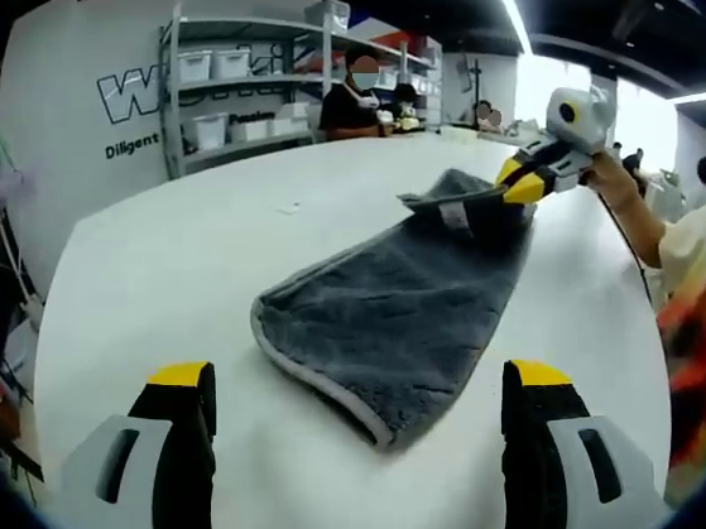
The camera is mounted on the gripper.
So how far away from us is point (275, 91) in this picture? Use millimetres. approximately 2466 millimetres
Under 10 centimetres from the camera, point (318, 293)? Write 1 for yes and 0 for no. 0
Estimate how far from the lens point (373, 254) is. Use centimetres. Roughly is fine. approximately 28 centimetres
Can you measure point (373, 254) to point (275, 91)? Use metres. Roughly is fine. approximately 3.05 metres
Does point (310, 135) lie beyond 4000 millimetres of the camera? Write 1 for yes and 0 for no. 0
